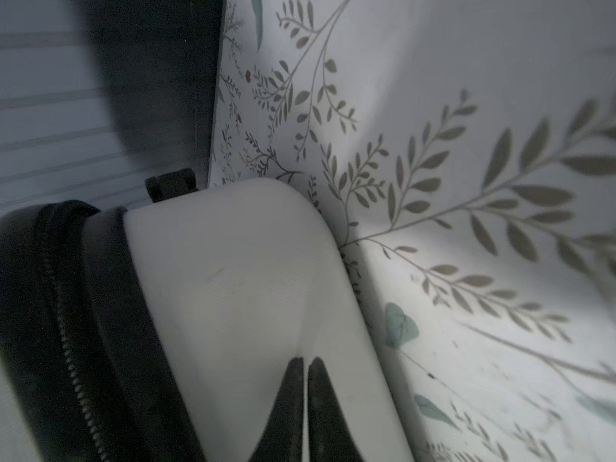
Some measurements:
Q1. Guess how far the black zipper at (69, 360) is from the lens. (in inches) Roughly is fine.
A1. Roughly 3 in from the viewpoint.

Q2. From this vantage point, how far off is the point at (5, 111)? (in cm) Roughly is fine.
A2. About 21 cm from the camera.

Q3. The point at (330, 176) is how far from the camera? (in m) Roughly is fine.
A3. That's 0.13 m.

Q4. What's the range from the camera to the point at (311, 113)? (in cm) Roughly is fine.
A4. About 13 cm.

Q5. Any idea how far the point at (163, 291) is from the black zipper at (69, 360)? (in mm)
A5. Just about 30 mm.

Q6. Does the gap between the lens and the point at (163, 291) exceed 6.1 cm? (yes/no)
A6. Yes.

